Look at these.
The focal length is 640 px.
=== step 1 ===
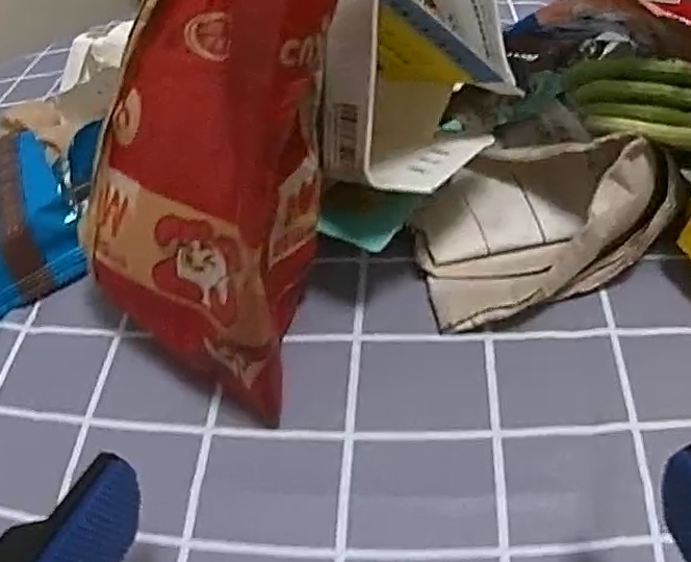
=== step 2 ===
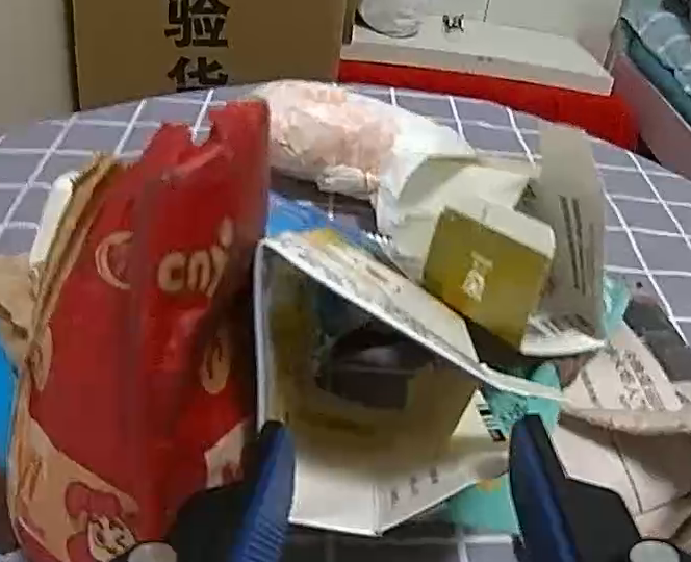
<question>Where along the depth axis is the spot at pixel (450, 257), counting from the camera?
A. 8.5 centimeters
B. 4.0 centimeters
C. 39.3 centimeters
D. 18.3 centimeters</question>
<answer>D</answer>
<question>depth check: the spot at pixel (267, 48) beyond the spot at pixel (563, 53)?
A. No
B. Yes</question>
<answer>A</answer>
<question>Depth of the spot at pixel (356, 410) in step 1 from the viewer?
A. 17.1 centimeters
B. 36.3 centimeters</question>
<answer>A</answer>
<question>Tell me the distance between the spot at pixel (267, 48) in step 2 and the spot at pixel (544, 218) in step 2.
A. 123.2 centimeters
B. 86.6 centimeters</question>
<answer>B</answer>
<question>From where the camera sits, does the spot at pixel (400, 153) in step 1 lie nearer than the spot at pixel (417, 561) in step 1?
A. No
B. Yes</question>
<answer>A</answer>
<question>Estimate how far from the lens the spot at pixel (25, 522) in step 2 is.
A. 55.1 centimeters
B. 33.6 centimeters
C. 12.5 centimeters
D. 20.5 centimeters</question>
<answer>C</answer>
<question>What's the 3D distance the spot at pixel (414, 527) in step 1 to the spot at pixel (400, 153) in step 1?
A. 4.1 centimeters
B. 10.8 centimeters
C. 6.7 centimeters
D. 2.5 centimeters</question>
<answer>B</answer>
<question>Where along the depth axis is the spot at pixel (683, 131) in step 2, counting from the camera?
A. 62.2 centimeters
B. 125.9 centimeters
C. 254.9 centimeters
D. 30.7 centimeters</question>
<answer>B</answer>
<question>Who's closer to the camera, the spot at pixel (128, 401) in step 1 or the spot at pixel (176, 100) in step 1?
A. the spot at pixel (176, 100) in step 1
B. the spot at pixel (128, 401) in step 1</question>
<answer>A</answer>
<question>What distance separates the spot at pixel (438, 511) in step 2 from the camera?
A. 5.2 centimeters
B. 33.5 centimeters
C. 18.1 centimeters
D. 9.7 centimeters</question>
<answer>C</answer>
